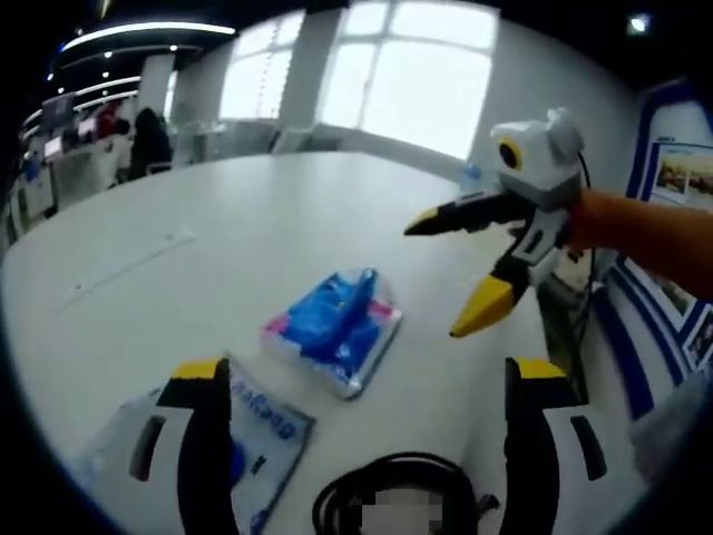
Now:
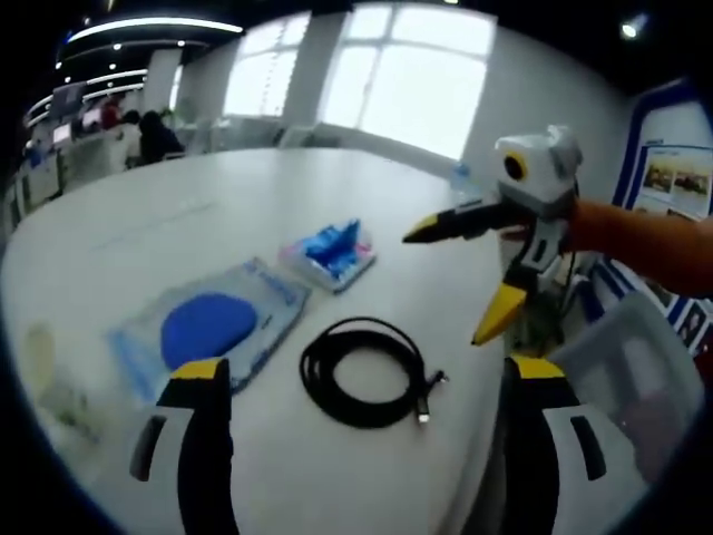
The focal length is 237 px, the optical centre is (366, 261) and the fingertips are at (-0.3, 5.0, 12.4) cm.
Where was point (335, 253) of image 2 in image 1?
[347, 327]
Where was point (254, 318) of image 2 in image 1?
[240, 457]
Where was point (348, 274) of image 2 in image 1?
[364, 368]
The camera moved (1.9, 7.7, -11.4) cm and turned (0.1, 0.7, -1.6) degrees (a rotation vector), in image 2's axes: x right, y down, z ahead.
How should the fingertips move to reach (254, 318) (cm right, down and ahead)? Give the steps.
Match in image 1: (240, 457)
Lens distortion: too large to triangulate
Estimated depth ≈ 21.3 cm
Right of the camera ≈ -11.1 cm
Down from the camera ≈ 5.6 cm
From the fingertips = (right, down, depth) - fingertips = (-11.1, 5.6, 21.3) - (-0.3, 5.0, 12.4) = (-10.8, 0.6, 8.9) cm
Between the fingers? no
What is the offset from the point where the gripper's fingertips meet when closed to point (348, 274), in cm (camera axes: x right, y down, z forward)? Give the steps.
Match in image 1: (364, 368)
Lens distortion: small
Corrected for the turn = (364, 368) rotated by (-0.1, -0.7, 1.6) degrees = (358, 368)
Shift in y = 368 - 274 = 94 px
Pixels from centre = 368 - 261 = 107 px
Depth = (focal length · move down - pixels from centre · move ahead) / shift = (237 · 7.7 - 107 · (-11.4)) / 94 = (1824.9 - (-1219.8)) / 94 = 3044.7 / 94 = 32.4 cm
Right of the camera = (x - centre x) · depth / focal length = (348 - 366) · 32.4 / 237 = -2.5 cm
Down from the camera = (y - centre y) · depth / focal length = (274 - 261) · 32.4 / 237 = 1.8 cm
From the fingertips = (right, down, depth) - fingertips = (-2.5, 1.8, 32.4) - (-0.3, 5.0, 12.4) = (-2.2, -3.2, 20.0) cm
Between the fingers? no
